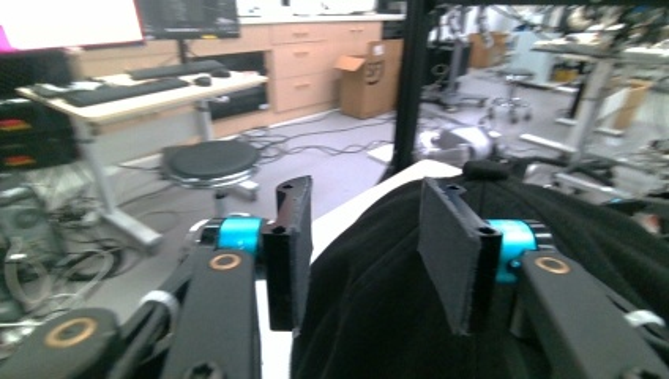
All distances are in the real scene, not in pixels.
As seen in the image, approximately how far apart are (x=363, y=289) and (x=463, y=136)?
2.15 meters

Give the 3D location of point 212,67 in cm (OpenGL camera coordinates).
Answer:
(-62.0, 61.9, -172.6)

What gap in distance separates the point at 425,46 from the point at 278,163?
1.26 metres

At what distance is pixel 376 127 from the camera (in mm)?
3003

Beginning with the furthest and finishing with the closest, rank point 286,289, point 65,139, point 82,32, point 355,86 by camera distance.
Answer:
point 355,86 → point 65,139 → point 82,32 → point 286,289

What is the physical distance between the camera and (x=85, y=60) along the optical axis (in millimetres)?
1780

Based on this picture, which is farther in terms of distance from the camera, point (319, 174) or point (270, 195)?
point (319, 174)

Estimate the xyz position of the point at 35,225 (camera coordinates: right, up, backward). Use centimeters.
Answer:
(-110.6, -13.1, -125.5)

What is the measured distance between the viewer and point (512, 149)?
259.6 cm

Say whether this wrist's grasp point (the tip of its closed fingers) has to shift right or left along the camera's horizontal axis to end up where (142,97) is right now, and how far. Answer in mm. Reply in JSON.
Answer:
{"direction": "left", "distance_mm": 742}

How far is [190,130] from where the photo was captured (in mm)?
1841

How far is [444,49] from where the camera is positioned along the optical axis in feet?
11.81

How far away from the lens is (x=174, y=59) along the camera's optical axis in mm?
2060

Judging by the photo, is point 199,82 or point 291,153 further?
point 291,153

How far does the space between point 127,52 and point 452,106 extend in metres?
2.95

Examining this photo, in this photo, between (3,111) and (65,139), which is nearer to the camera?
(3,111)

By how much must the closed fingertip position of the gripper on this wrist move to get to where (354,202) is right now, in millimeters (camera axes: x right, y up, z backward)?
(28, -19, -557)

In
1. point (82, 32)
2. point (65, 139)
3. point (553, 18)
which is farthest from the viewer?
point (553, 18)

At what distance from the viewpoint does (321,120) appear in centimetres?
315.5

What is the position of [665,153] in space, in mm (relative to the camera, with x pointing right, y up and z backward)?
(2303, 248, -2373)

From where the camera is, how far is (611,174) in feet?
6.86

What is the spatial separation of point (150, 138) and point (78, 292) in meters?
0.78

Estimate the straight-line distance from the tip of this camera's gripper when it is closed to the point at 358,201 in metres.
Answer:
0.57

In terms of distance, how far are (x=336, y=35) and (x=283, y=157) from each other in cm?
143.9

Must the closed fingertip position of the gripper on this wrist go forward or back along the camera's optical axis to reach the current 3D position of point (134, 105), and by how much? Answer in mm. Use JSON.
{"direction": "forward", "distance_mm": 1089}

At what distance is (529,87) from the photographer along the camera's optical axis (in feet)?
13.90
